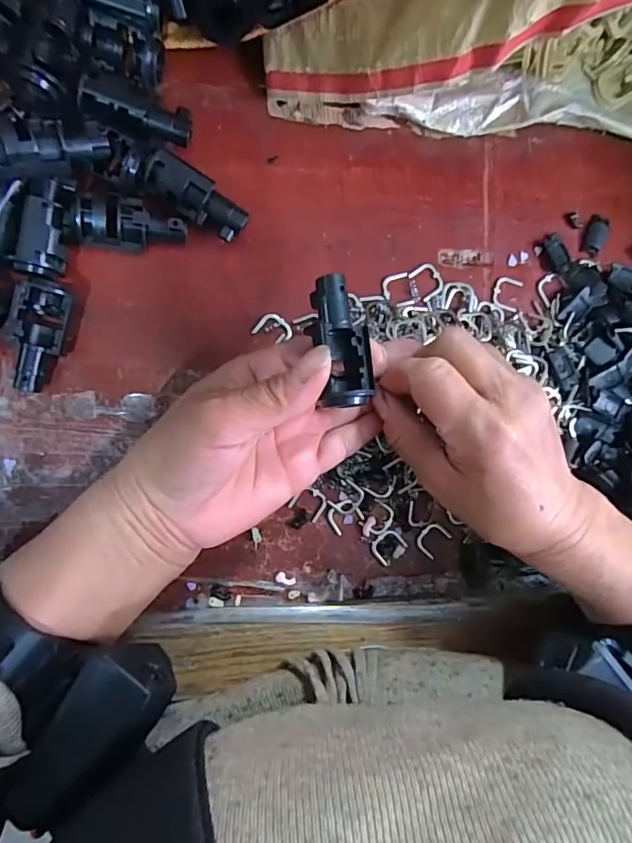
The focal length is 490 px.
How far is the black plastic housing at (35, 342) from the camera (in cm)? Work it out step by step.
Endpoints: (49, 281), (21, 392)
Actual span ≈ 5.6 cm
Apparent span = √((49 − 21)² + (392 − 281)²) = 114 px
Distance from the camera = focal length × actual span / apparent span = 490 × 5.6 / 114 = 24.1 cm
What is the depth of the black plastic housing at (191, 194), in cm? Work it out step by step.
Endpoints: (127, 151), (243, 229)
Actual span ≈ 7.1 cm
Apparent span = √((243 − 127)² + (229 − 151)²) = 140 px
Distance from the camera = focal length × actual span / apparent span = 490 × 7.1 / 140 = 24.9 cm
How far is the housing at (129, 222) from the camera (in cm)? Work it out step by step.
Endpoints: (72, 216), (187, 234)
Actual span ≈ 5.7 cm
Apparent span = √((187 − 72)² + (234 − 216)²) = 116 px
Distance from the camera = focal length × actual span / apparent span = 490 × 5.7 / 116 = 24.1 cm
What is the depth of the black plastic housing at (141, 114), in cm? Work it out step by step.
Endpoints: (78, 87), (192, 133)
Actual span ≈ 6.0 cm
Apparent span = √((192 − 78)² + (133 − 87)²) = 123 px
Distance from the camera = focal length × actual span / apparent span = 490 × 6.0 / 123 = 23.9 cm
